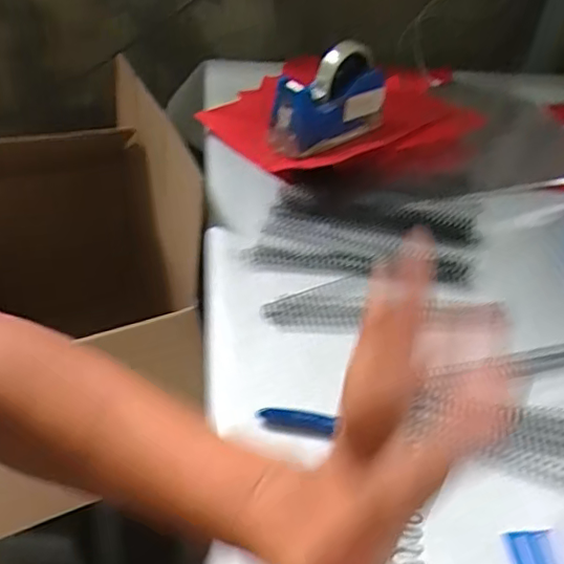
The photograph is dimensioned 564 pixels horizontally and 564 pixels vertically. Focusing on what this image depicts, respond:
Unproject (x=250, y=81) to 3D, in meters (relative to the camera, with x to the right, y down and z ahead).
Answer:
(-0.049, -0.309, 0.900)

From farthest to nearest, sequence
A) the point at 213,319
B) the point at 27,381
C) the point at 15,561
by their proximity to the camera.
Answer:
the point at 15,561
the point at 213,319
the point at 27,381

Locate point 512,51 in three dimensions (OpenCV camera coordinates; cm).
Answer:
(40.4, -40.4, 102.7)

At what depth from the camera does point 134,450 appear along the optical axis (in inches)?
10.64

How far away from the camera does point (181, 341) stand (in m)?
0.661

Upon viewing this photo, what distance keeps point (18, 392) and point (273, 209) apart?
390mm

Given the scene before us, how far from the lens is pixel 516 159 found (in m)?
0.944

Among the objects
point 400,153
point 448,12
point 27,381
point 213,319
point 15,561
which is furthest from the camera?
point 15,561

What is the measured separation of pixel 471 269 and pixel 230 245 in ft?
0.793

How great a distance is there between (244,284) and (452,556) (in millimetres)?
282

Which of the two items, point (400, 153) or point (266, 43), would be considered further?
point (266, 43)

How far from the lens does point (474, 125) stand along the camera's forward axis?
0.743 meters

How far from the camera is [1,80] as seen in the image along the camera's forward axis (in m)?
1.023

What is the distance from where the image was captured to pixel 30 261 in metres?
1.115

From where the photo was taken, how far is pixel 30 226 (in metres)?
1.061

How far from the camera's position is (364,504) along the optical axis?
0.568 feet

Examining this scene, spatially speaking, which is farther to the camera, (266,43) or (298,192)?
(266,43)

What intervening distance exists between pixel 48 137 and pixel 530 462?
2.005 feet

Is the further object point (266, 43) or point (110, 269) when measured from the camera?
point (110, 269)

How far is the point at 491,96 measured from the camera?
0.921 m

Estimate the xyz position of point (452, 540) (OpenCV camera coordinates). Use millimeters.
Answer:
(109, 165, 373)

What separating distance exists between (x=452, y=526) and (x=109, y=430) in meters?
0.235

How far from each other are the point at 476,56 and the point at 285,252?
2.174ft
